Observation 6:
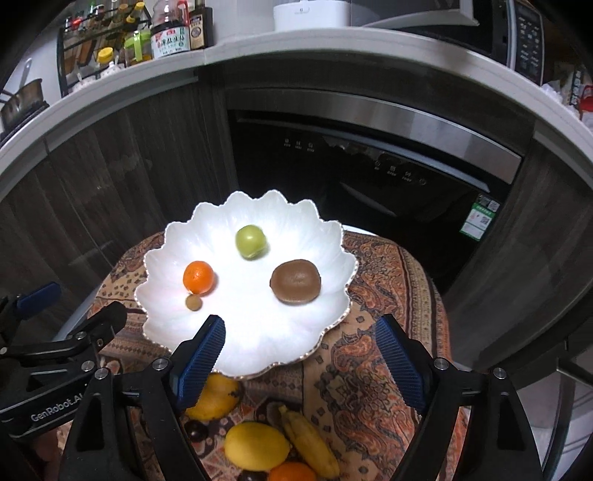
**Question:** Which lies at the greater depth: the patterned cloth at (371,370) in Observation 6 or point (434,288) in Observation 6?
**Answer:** point (434,288) in Observation 6

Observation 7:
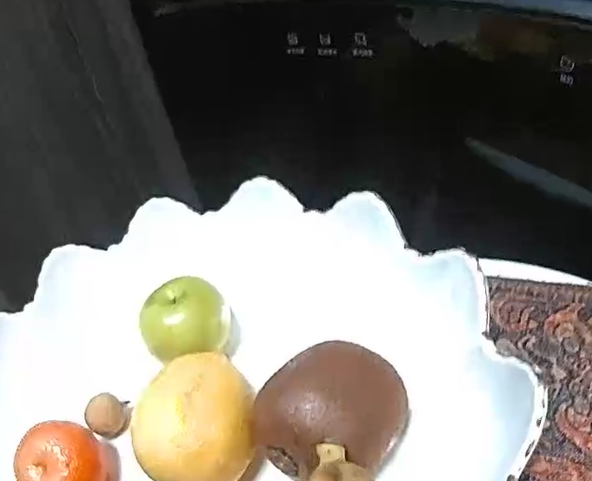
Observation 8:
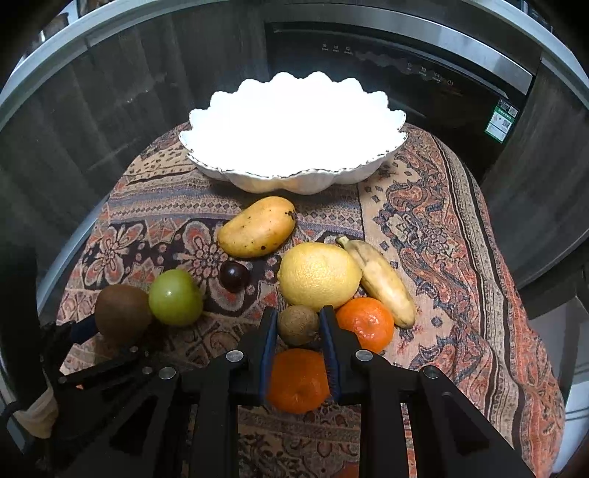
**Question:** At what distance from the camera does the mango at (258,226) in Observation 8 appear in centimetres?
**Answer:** 19.4

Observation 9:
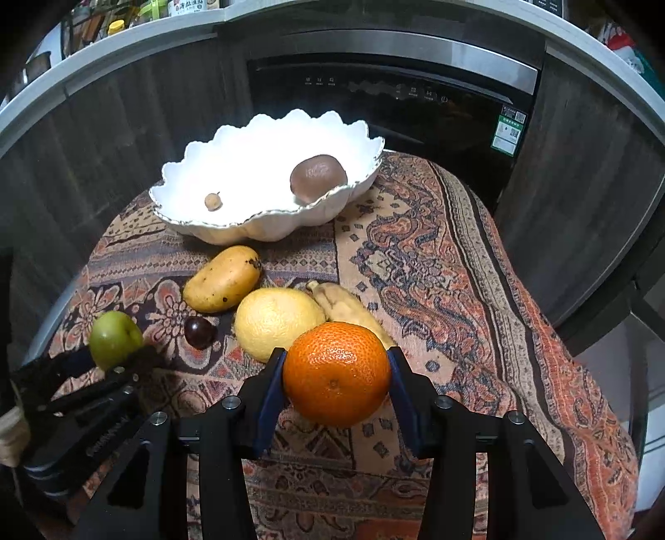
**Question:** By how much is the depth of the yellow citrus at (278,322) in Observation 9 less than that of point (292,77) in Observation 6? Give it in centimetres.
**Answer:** 16.1

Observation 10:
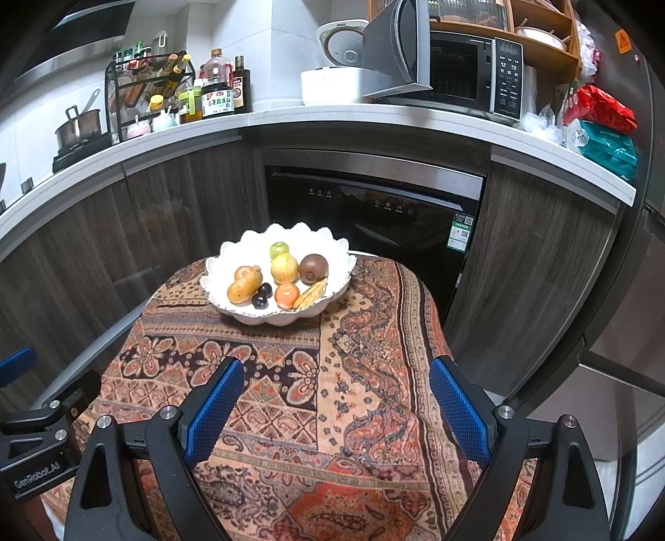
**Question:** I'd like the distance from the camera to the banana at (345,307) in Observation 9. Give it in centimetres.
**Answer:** 18.6

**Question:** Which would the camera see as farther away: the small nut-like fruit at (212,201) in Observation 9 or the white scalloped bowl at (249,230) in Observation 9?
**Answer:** small nut-like fruit

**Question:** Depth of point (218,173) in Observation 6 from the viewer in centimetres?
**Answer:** 57.4

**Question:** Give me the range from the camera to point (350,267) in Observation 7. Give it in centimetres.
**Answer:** 25.2

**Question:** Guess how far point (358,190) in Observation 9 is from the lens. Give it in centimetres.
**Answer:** 24.2

